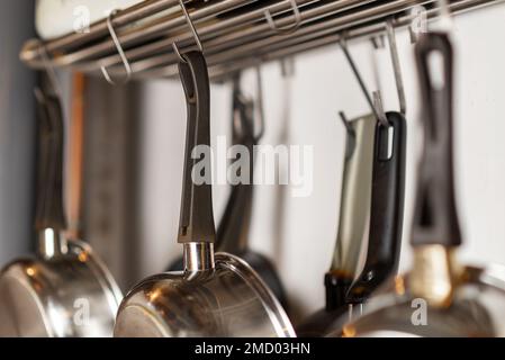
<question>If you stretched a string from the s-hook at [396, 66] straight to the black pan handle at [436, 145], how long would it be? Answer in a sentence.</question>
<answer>The distance is about 246 millimetres.</answer>
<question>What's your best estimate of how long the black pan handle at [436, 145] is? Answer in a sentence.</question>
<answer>It's 141 millimetres long.</answer>
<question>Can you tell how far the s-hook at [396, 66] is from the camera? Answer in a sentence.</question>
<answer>It's about 953 millimetres away.</answer>
